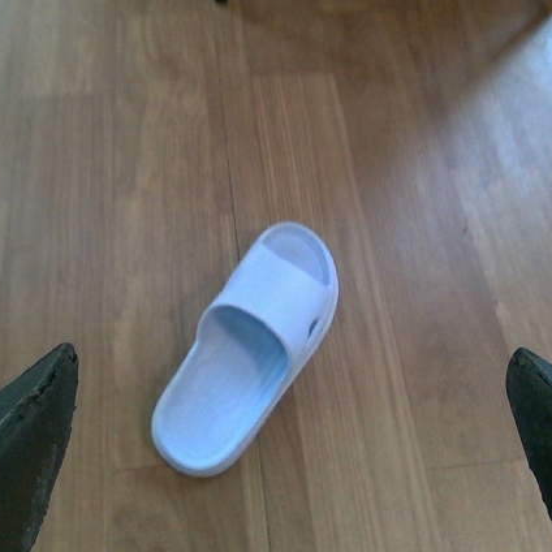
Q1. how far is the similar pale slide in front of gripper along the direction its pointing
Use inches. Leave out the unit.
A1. 12.3

